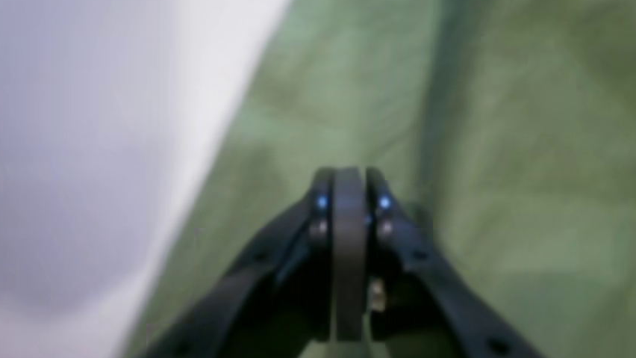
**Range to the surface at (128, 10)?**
16.7cm

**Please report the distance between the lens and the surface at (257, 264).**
8.1cm

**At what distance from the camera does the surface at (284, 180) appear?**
14.6cm

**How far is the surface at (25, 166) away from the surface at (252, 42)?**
9.6cm

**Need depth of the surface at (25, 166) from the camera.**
15.9cm

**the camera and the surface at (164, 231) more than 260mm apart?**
No

